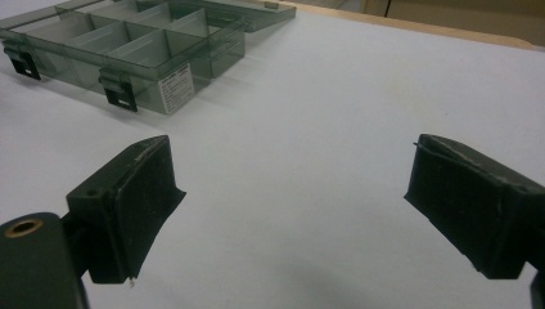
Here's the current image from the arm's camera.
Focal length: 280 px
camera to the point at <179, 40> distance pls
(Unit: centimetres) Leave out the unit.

24.6

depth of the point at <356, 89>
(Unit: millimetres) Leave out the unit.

254

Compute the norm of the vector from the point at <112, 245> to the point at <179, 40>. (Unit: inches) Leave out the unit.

8.8

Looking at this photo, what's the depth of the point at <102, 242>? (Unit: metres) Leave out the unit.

0.065

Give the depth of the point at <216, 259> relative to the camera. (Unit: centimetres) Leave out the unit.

13.9

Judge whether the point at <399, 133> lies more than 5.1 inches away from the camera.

Yes

